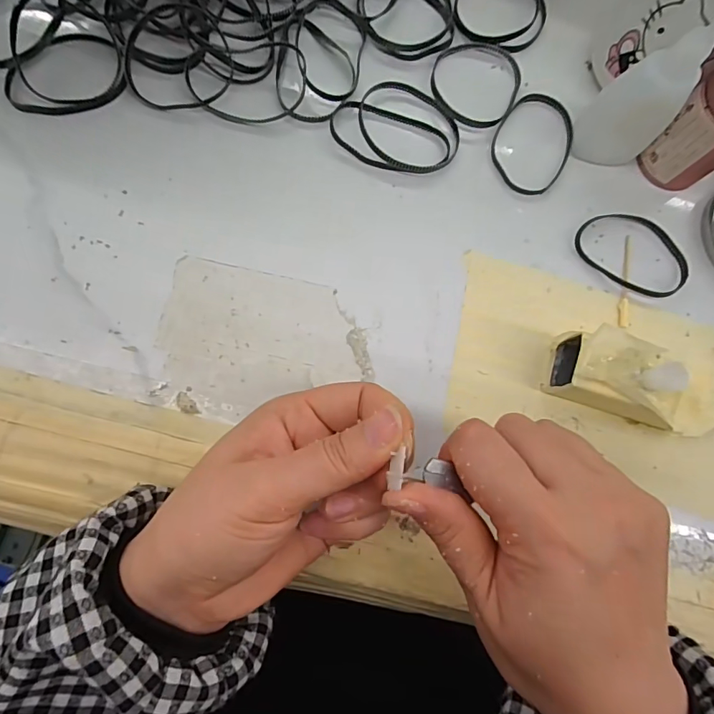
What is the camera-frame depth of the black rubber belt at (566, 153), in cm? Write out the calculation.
Opposite edges: (531, 93), (531, 196)
Actual span across the view ≈ 6.4 cm
Span in pixels = 196 - 93 = 103 px
Focal length ≈ 460 px
Distance from the camera = focal length × actual span / span in pixels = 460 × 6.4 / 103 = 28.6 cm
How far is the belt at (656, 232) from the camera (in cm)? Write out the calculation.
Opposite edges: (587, 220), (684, 285)
Actual span across the view ≈ 7.2 cm
Span in pixels = √((684 - 587)² + (285 - 220)²) = 117 px
Distance from the camera = focal length × actual span / span in pixels = 460 × 7.2 / 117 = 28.3 cm
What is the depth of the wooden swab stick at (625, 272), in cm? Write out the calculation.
Opposite edges: (625, 236), (623, 328)
Actual span across the view ≈ 5.6 cm
Span in pixels = √((625 - 623)² + (328 - 236)²) = 92 px
Distance from the camera = focal length × actual span / span in pixels = 460 × 5.6 / 92 = 28.0 cm
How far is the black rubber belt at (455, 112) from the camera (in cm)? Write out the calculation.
Opposite edges: (430, 85), (520, 85)
Actual span across the view ≈ 5.7 cm
Span in pixels = 520 - 430 = 90 px
Distance from the camera = focal length × actual span / span in pixels = 460 × 5.7 / 90 = 29.1 cm
